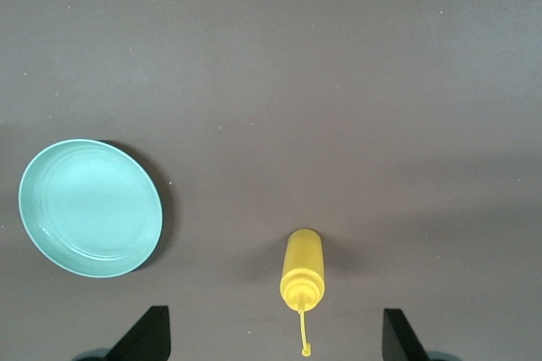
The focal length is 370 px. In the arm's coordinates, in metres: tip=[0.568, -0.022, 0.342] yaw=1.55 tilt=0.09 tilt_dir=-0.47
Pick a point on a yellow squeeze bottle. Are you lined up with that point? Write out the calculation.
Yellow squeeze bottle: pixel (302, 283)
Spot straight below the gripper: (302, 178)
Gap right in the image: about 0.004 m
Gap up in the image: about -0.084 m
Image right, in the arm's axes = (cos(yaw), sin(yaw)) = (cos(1.55), sin(1.55)) = (0.021, 1.000)
Image up, in the arm's axes = (-sin(yaw), cos(yaw)) = (-1.000, 0.021)
Move = gap right * image right + gap up * image up = 0.004 * (0.021, 1.000) + (-0.084) * (-1.000, 0.021) = (0.084, 0.002) m
Target = tip + move = (0.568, -0.022) + (0.084, 0.002) = (0.652, -0.020) m
Distance to move = sqrt(0.084^2 + 0.002^2) = 0.084 m
Lined up (within 0.02 m)? 0.084 >= 0.02, so no
